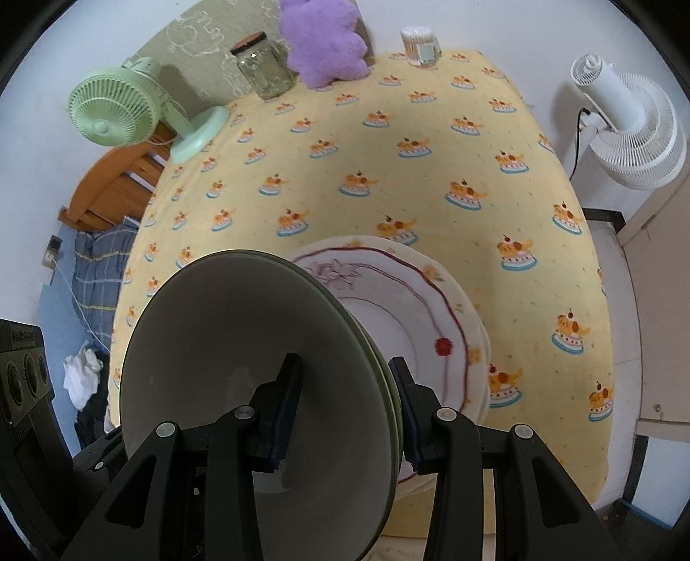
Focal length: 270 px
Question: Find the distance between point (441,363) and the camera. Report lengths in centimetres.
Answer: 15.6

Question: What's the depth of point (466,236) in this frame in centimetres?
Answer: 21.9

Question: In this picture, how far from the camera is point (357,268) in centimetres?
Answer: 19.1

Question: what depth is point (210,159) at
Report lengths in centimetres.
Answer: 39.3

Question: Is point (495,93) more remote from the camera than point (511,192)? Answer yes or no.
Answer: Yes.

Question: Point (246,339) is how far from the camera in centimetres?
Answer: 11.9

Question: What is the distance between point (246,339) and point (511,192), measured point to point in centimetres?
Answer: 26.8

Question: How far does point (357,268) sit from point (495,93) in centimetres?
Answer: 35.2

